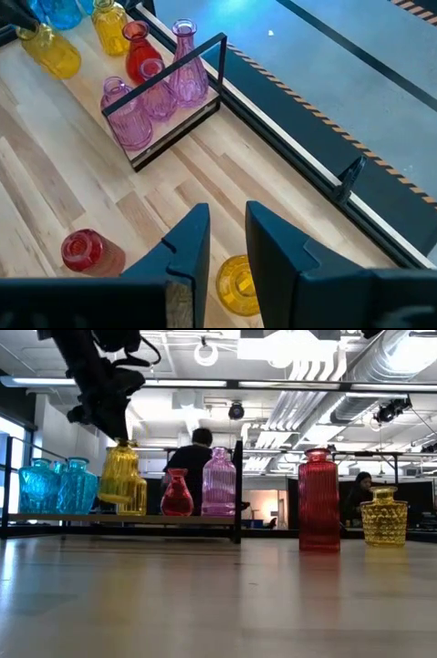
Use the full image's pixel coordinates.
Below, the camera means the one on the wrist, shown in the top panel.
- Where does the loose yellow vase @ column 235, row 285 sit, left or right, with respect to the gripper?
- Right.
